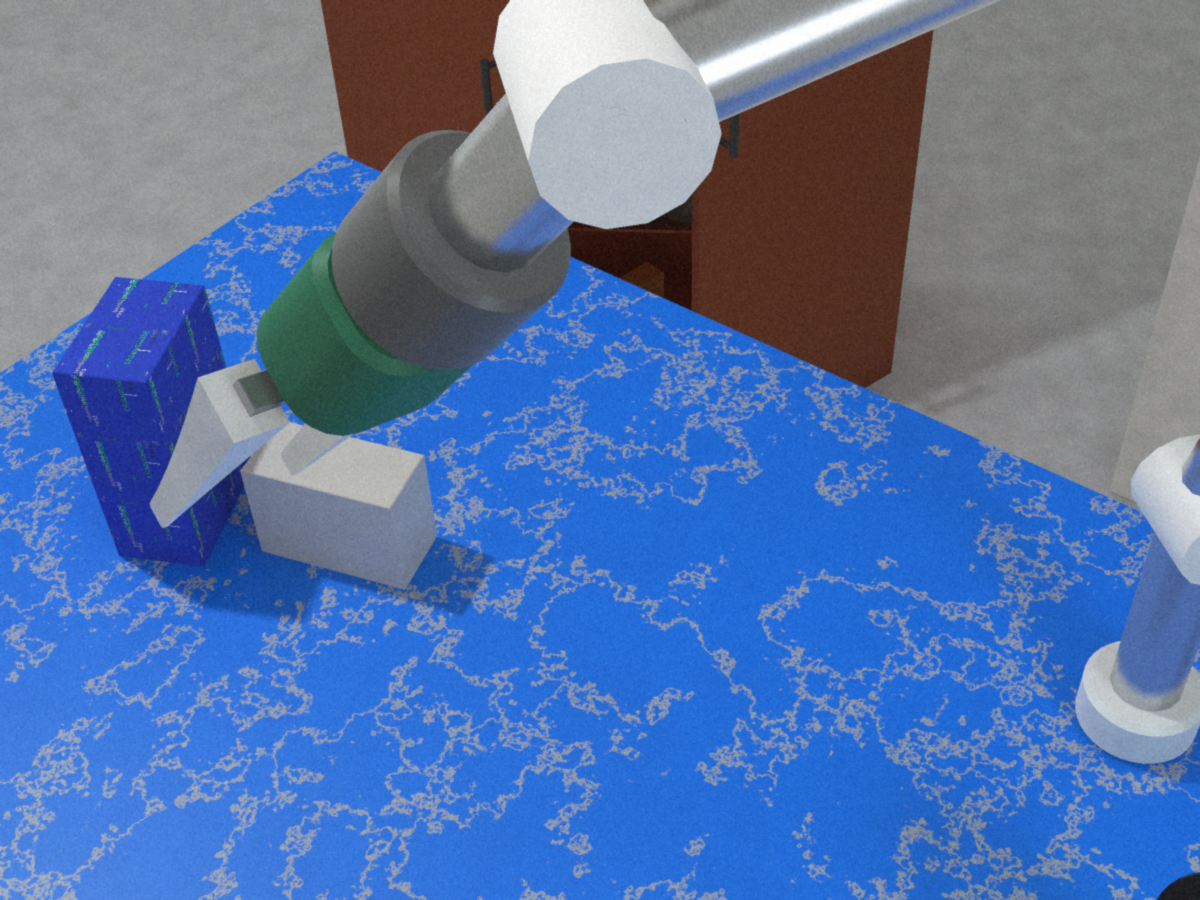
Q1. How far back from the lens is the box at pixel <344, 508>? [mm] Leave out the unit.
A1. 1026

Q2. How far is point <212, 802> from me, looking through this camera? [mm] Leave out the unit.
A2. 950

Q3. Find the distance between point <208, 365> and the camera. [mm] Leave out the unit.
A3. 1054

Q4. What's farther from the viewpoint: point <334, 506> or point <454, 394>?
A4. point <454, 394>

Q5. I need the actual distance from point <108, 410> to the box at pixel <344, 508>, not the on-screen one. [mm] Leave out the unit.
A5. 158

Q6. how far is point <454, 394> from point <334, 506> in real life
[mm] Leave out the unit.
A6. 201

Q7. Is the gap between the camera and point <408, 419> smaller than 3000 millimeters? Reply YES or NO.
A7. YES

